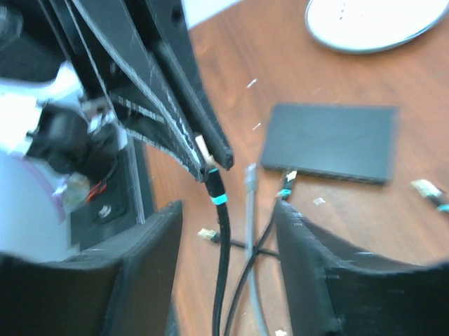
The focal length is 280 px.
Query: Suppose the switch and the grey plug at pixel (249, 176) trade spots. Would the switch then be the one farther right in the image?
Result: no
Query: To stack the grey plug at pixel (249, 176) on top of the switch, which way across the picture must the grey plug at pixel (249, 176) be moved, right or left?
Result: right
